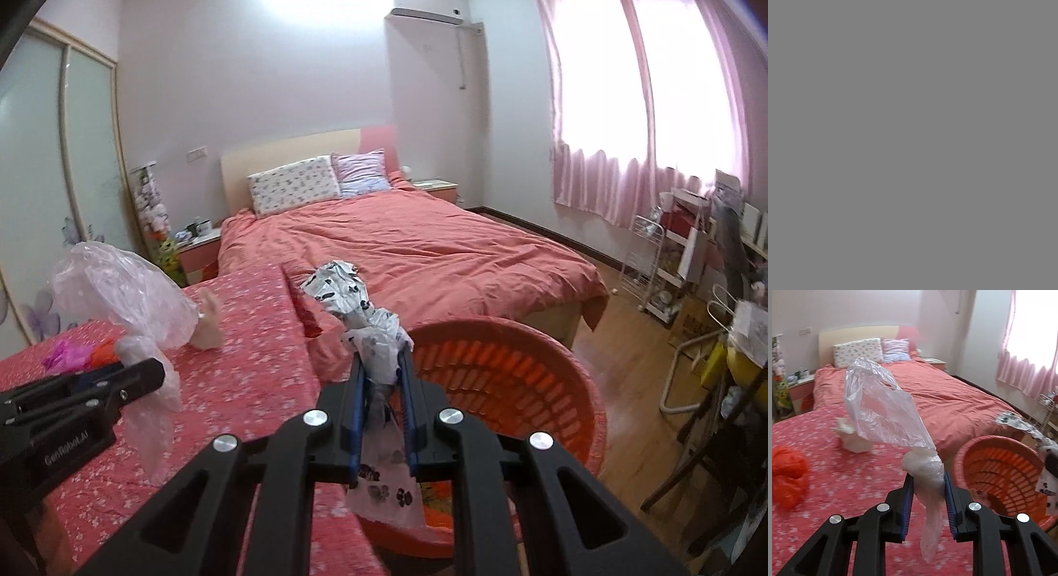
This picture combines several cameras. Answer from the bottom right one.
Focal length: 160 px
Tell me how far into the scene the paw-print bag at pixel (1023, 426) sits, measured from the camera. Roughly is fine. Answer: The depth is 16cm.
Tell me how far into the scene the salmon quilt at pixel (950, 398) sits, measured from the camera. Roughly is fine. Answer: The depth is 118cm.
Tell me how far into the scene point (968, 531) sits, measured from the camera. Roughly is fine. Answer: The depth is 6cm.
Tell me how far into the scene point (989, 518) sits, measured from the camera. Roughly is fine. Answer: The depth is 6cm.
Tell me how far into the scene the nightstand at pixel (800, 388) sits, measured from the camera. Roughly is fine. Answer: The depth is 155cm.
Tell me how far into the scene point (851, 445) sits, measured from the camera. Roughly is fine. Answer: The depth is 29cm.
